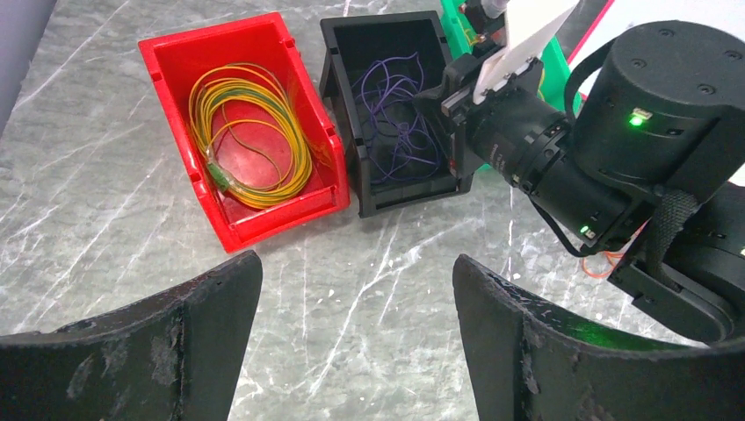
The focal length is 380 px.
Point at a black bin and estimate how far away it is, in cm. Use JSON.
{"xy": [365, 39], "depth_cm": 37.0}
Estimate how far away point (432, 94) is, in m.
0.313
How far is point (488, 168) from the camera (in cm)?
44.2
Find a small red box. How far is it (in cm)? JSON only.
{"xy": [252, 39], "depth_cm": 34.0}
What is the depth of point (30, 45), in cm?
35.9
